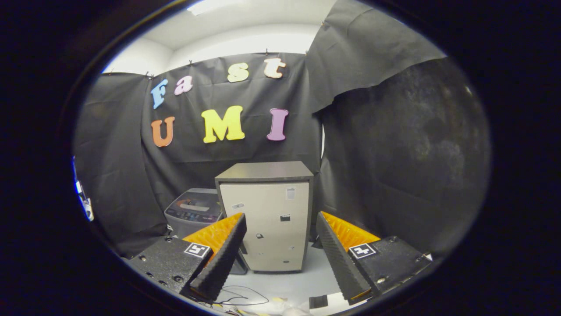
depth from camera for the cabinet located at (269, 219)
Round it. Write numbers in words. forty-four centimetres
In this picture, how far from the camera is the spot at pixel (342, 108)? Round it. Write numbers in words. sixty-six centimetres
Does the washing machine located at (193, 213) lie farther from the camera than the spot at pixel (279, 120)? no
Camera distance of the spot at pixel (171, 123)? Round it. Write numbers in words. sixty-one centimetres
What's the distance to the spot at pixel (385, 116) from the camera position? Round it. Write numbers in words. fifty centimetres
